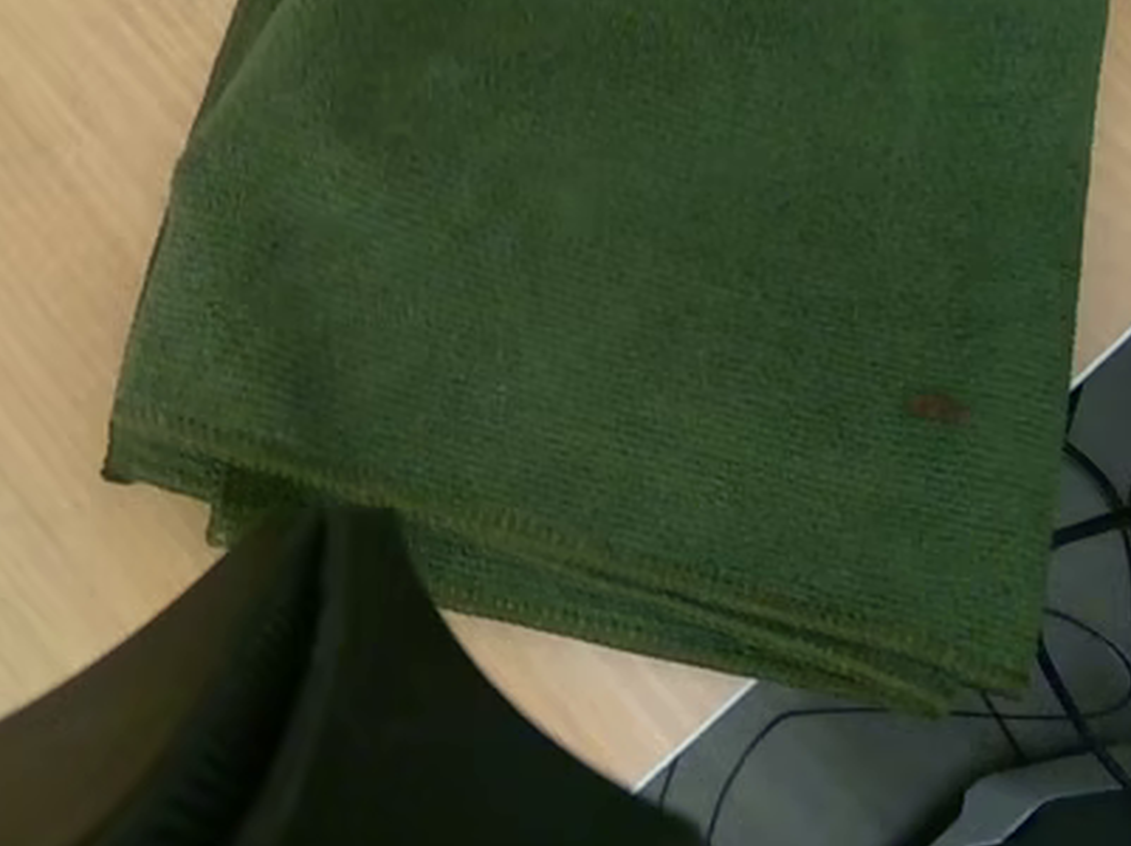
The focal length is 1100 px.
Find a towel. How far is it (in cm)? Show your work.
Location: (655, 114)
Endpoints: (217, 61), (1088, 164)
Size in the image = sqrt((1088 - 217)^2 + (164 - 61)^2) = 877 px
Physical size: about 20.8 cm
Depth = focal length * physical size / size in the image = 1100 * 20.8 / 877 = 26.1 cm
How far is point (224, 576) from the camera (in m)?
0.10
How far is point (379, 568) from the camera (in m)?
0.10
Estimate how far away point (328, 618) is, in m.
0.10
